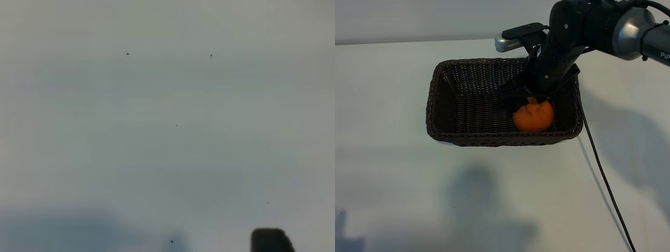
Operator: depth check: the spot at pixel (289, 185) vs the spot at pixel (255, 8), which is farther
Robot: spot at pixel (255, 8)
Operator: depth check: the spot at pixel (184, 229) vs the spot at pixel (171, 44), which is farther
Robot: spot at pixel (171, 44)
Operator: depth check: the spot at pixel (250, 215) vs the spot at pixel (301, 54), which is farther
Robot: spot at pixel (301, 54)
